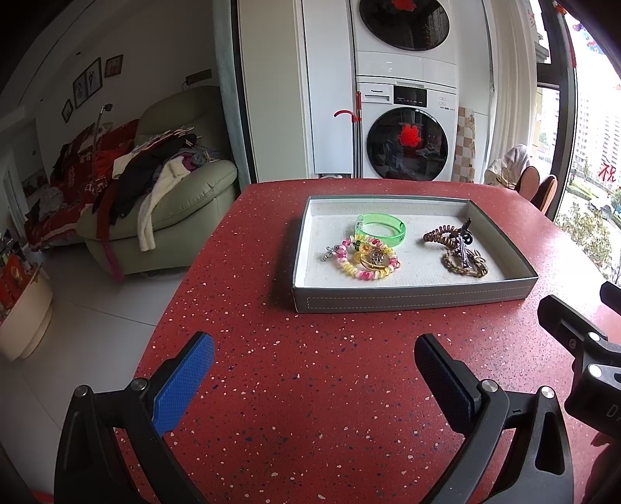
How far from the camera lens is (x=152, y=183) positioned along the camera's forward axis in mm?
870

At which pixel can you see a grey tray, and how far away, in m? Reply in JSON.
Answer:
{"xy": [411, 300], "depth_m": 0.214}

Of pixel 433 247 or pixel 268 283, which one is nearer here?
pixel 268 283

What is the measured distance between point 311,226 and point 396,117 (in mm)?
1133

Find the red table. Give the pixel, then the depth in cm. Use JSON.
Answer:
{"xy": [311, 406], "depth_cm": 16.1}

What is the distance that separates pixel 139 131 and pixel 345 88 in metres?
1.431

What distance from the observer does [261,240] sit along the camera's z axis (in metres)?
0.353

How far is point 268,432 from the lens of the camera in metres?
0.145

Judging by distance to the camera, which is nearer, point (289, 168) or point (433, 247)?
point (433, 247)

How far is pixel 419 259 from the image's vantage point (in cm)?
28.2

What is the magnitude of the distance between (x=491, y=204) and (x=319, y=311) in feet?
1.576

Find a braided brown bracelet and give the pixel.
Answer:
[466,266]

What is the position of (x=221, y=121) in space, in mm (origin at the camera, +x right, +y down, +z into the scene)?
(-550, -856, 1171)

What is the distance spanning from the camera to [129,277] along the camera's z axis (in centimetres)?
118.6

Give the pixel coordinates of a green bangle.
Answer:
[381, 230]

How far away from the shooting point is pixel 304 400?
0.165 meters

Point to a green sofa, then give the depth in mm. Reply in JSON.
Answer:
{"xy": [186, 194], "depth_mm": 840}

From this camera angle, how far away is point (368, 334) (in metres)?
0.210

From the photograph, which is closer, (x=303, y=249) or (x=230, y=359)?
(x=230, y=359)

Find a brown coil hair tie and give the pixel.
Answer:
(441, 235)

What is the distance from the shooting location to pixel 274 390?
0.569 feet

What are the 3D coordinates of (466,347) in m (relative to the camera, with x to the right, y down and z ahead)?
(0.144, 0.078, 0.182)

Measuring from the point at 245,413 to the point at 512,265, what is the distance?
356 mm
